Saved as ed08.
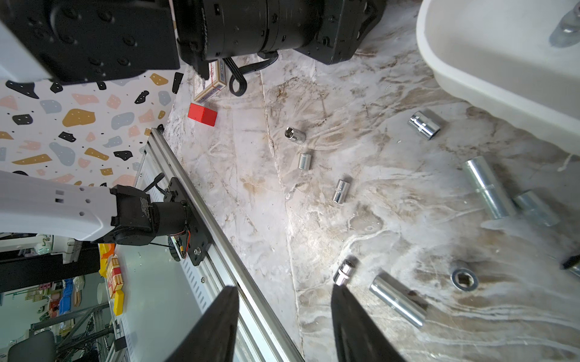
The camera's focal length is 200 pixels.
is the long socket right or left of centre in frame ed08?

right

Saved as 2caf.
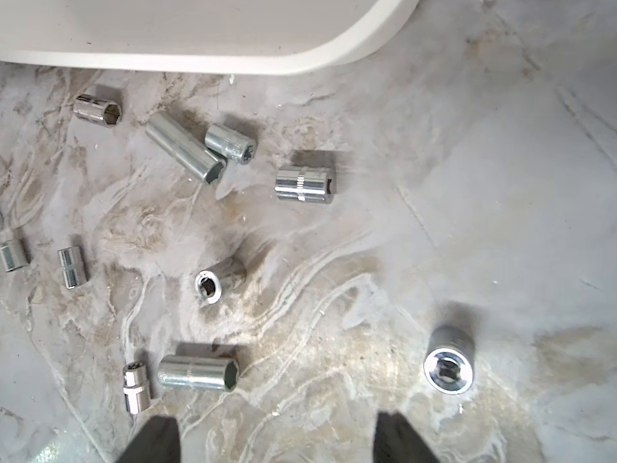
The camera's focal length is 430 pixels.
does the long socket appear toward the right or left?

left

